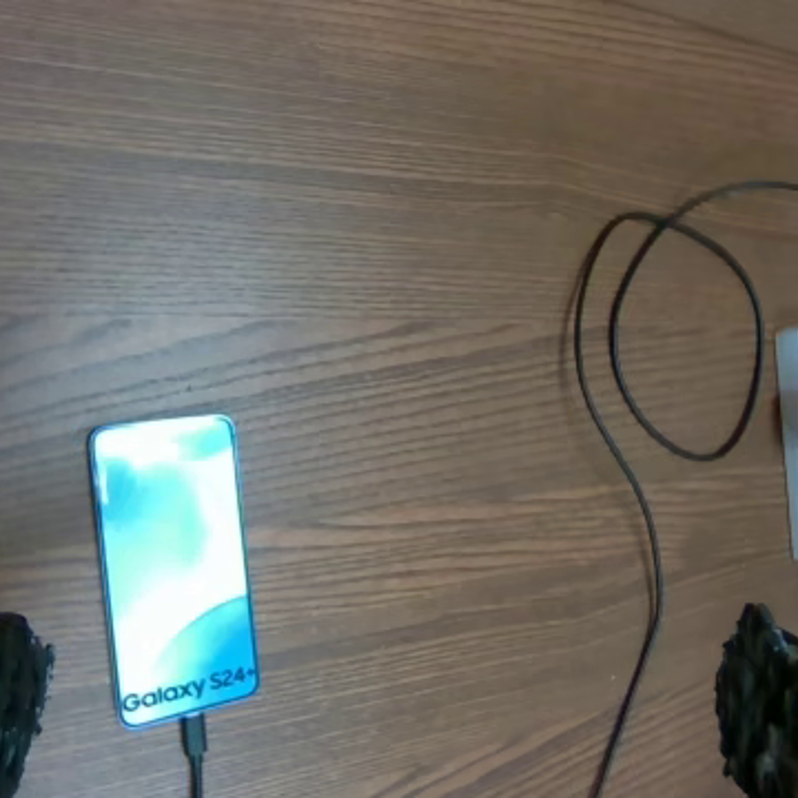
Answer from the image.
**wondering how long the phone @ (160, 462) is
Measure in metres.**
About 0.157 metres.

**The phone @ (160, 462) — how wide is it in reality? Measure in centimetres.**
Close to 7.4 centimetres.

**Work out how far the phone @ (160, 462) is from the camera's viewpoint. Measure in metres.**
0.383 metres from the camera.

